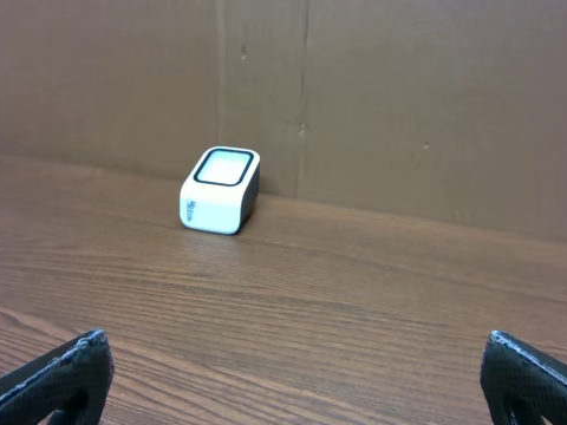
Compared with the scanner at x=220, y=190, the spot at pixel x=150, y=174 is farther from the lens by 8.8in.
The range from the camera to the brown cardboard wall at x=416, y=106 is 21.9in.
The straight-line distance between the brown cardboard wall at x=416, y=106 and the scanner at x=220, y=190 is 12.2in.
The straight-line distance between the spot at pixel x=164, y=239 and the spot at pixel x=235, y=201 is 4.3in.
From the spot at pixel x=490, y=37 to the spot at pixel x=435, y=390 it is 17.7in.
